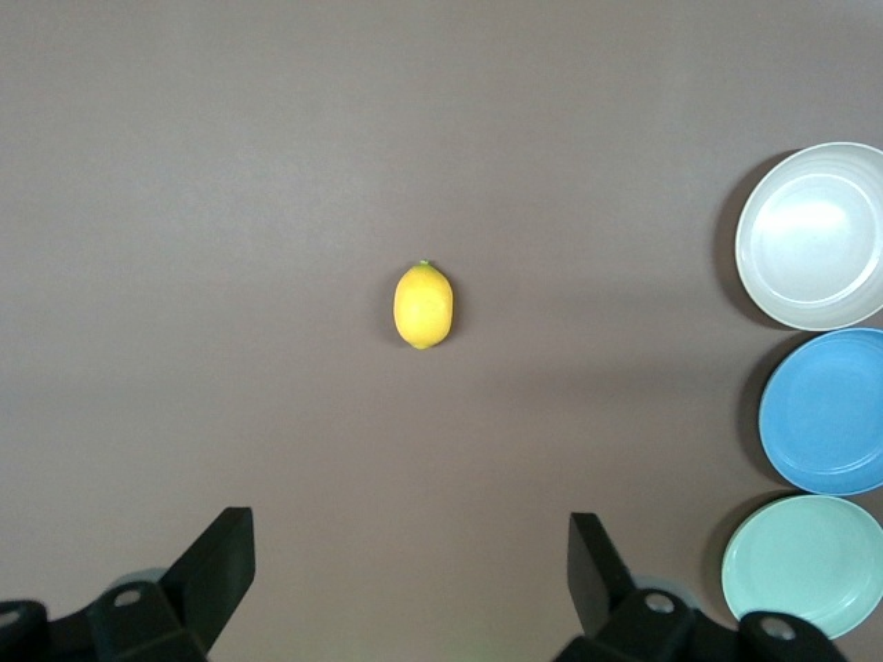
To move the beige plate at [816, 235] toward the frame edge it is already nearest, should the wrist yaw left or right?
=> left
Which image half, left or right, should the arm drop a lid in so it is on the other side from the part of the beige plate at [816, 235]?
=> left
